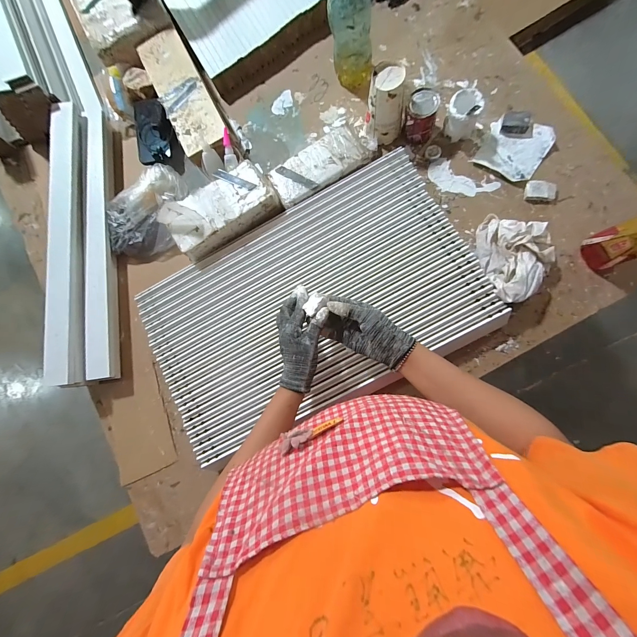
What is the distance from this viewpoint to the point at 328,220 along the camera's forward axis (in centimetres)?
58.1

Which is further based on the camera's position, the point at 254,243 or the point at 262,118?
the point at 262,118

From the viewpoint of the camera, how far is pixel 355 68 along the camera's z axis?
2.016 feet

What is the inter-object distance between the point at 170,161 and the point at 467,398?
82.7cm

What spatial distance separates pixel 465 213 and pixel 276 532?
64.0 centimetres

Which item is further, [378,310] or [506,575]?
[378,310]

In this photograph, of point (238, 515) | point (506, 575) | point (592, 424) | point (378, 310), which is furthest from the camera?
point (592, 424)

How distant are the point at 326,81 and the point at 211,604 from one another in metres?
0.92

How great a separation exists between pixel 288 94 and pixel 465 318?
689 millimetres

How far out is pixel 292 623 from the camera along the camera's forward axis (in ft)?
0.50

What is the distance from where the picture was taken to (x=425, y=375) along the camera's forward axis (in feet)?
1.30

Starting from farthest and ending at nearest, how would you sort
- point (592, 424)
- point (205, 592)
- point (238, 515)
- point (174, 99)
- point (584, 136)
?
point (592, 424) > point (174, 99) > point (584, 136) > point (238, 515) > point (205, 592)

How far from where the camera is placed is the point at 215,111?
629 millimetres

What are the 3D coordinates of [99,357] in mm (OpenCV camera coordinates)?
(-478, 85, 591)

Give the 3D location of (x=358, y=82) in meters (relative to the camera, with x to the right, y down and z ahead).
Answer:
(0.094, -0.560, 0.644)

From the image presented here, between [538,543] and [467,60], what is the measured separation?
0.87 m

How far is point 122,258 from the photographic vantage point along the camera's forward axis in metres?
0.66

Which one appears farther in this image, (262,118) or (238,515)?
(262,118)

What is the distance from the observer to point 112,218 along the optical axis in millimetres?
643

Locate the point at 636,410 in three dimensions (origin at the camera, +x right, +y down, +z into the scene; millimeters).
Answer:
(1554, 450, 1325)

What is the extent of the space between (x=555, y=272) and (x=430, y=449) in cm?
53.9

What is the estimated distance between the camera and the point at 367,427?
25.0 centimetres

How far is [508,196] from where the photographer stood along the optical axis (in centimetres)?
56.7
